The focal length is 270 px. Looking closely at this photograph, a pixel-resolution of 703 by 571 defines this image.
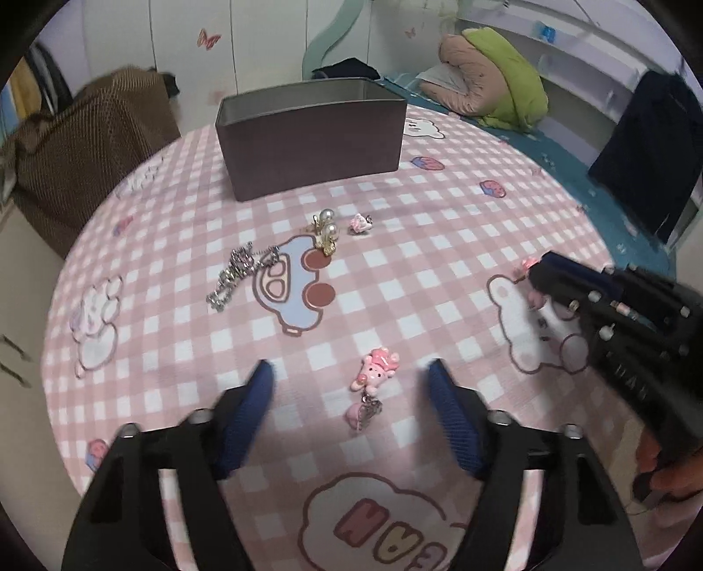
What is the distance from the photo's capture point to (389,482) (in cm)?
9.7

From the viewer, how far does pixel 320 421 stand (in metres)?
0.112

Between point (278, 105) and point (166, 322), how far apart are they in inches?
8.58

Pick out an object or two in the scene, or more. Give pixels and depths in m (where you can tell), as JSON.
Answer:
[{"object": "silver chain", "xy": [239, 274]}, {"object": "open dark box", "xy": [309, 142], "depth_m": 0.173}, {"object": "pearl earrings", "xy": [327, 230], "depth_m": 0.168}, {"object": "small pink stud", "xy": [360, 224], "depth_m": 0.171}]

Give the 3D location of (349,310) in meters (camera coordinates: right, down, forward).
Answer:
(-0.002, 0.008, 0.144)

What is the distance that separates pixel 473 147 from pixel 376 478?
33.5 centimetres

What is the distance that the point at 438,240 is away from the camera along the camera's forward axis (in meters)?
0.175

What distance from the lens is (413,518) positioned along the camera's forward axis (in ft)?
0.283

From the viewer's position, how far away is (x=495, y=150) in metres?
0.273

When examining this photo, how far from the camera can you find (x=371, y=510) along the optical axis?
3.51 inches

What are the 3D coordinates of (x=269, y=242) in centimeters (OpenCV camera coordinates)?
(-5.5, -3.4, 17.0)

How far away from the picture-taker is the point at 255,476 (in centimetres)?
9.5

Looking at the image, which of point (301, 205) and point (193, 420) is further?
point (301, 205)

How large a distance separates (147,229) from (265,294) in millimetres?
142

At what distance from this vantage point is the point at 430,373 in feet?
0.382

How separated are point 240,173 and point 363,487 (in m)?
0.208

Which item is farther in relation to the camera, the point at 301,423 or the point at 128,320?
the point at 128,320

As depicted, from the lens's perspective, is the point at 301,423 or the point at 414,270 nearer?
the point at 301,423
